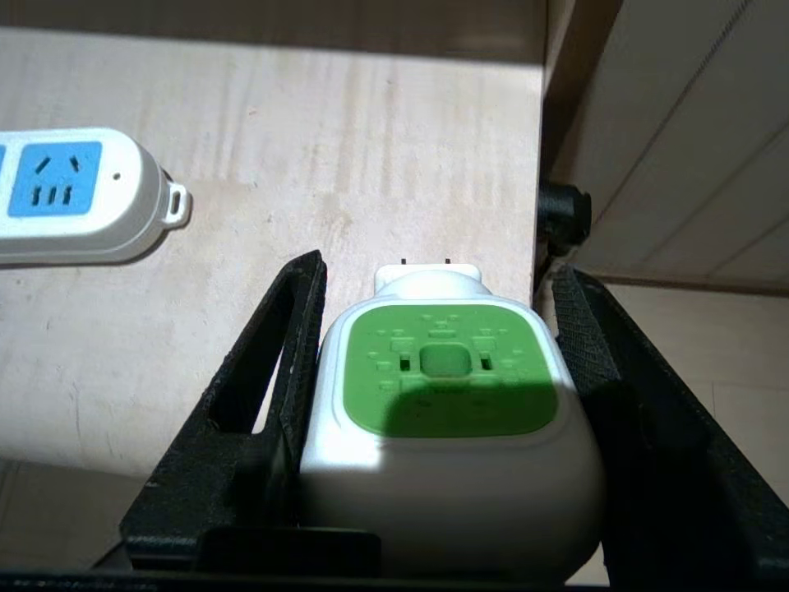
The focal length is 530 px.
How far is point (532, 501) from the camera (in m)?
0.070
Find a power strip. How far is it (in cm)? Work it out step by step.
Location: (41, 196)
Edge pixels: (27, 131), (30, 263)
Apparent size = √((30 − 27)² + (263 − 131)²) = 132 px
Real size ≈ 5.9 cm
Depth = focal length × real size / apparent size = 530 × 5.9 / 132 = 23.7 cm
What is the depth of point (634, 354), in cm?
9.0
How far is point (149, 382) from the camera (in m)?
0.231
